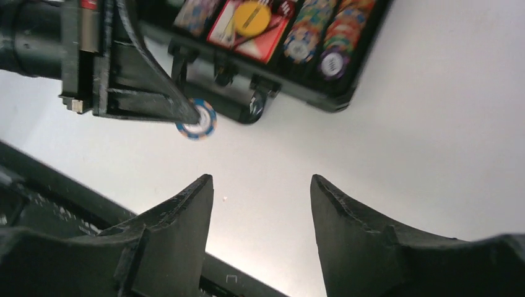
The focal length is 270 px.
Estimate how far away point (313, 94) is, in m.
0.309
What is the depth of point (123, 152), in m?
0.373
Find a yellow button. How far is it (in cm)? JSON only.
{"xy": [252, 15], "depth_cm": 34.2}
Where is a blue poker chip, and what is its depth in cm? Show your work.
Position in the image: (195, 132)
Edge pixels: (189, 138), (209, 103)
Size in pixels = sqrt((209 - 189)^2 + (138 - 103)^2) = 40 px
Real size: about 4.2 cm
Distance = focal length * real size / size in pixels = 270 * 4.2 / 40 = 28.4 cm
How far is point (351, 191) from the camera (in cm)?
33.3
